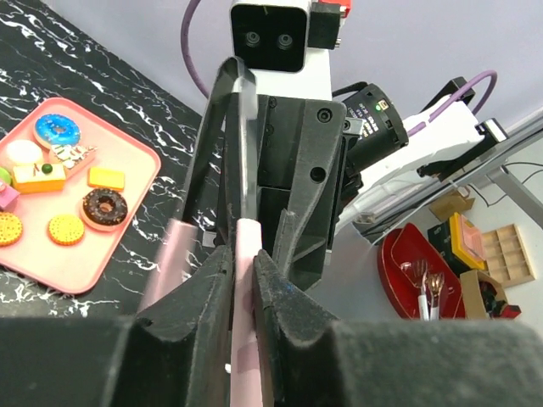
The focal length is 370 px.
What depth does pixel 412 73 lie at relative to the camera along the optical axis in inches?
27.83

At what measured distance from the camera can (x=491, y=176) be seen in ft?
2.550

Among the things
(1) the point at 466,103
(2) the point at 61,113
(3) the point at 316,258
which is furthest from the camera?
(2) the point at 61,113

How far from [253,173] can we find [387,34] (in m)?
0.606

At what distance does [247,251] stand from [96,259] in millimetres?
450

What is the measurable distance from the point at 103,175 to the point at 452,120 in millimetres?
504

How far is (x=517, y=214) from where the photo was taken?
2681mm

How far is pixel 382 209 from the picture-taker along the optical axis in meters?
0.919

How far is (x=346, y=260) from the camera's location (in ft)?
2.801

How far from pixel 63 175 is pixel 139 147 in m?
0.172

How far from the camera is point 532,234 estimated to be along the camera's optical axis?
2.522 meters

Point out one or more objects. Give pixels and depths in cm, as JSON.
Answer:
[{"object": "tray", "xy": [80, 267], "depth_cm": 49.7}, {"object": "pastries", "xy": [39, 176], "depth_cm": 49.4}]

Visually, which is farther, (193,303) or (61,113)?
(61,113)

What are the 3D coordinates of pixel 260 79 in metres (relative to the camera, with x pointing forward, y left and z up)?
(0.217, 0.007, 0.073)

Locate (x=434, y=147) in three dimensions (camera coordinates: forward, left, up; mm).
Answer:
(405, -174, 60)

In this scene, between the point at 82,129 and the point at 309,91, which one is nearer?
the point at 309,91

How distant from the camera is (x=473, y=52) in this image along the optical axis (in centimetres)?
66.5

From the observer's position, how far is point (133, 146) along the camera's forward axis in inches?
26.04
